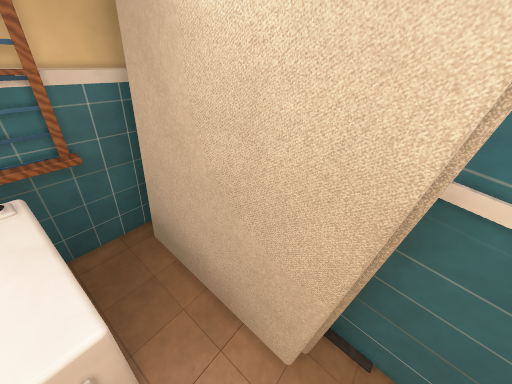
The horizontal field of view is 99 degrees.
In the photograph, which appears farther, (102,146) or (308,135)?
(102,146)

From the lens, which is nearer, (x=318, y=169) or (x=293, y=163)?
(x=318, y=169)

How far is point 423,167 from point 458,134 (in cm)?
10.3

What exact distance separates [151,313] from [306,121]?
181.4cm

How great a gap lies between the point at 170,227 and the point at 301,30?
1.662m

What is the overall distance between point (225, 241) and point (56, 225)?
1387mm

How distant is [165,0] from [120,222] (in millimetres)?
1893

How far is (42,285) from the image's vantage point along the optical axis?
91.4cm

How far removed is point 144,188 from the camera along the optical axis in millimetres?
2174

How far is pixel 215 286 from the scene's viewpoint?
1747mm

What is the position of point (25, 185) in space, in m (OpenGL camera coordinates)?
(-1.501, 0.042, -1.437)

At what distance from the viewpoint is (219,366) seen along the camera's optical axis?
1519 mm

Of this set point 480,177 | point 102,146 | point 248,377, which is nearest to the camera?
point 480,177

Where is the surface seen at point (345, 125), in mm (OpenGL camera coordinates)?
(273, 203, -673)

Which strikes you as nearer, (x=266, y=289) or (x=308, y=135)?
(x=308, y=135)

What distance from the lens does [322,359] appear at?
1652 millimetres

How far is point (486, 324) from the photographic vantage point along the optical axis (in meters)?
1.083

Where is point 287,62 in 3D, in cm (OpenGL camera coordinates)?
(10.1, 41.5, -70.8)

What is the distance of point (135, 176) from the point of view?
80.02 inches

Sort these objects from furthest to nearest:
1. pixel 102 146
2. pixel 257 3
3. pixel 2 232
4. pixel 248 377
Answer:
pixel 102 146 > pixel 248 377 > pixel 2 232 > pixel 257 3

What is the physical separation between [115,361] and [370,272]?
119.1cm

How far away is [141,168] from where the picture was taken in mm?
2041

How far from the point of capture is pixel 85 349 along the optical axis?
30.96 inches
